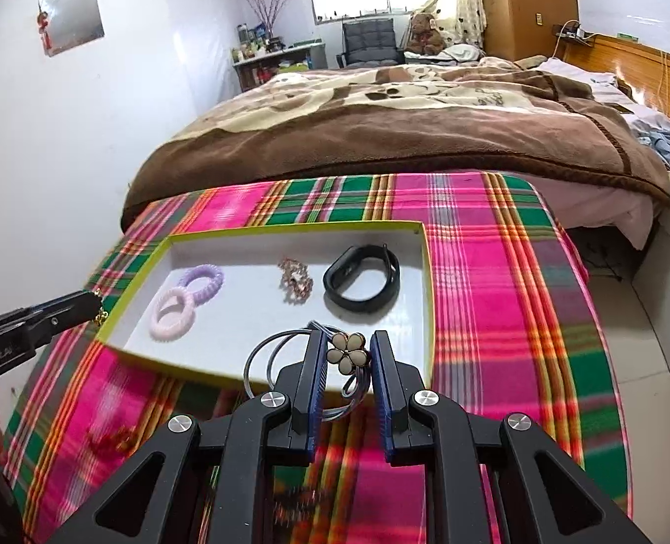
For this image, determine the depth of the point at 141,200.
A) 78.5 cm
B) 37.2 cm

A)

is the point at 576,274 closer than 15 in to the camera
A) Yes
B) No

A)

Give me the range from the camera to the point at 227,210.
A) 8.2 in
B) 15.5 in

B)

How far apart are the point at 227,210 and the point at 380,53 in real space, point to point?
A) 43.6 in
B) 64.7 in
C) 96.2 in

C)

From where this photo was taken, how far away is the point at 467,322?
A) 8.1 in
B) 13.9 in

A)

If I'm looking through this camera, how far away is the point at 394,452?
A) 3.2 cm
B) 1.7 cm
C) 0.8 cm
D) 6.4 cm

D)

